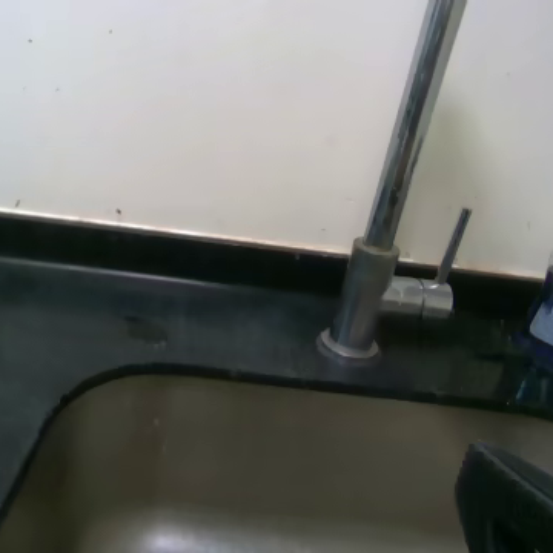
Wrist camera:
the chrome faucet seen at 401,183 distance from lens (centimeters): 37.2
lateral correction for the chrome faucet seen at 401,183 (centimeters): right: 13.3
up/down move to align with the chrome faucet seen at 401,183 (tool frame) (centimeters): down: 3.9
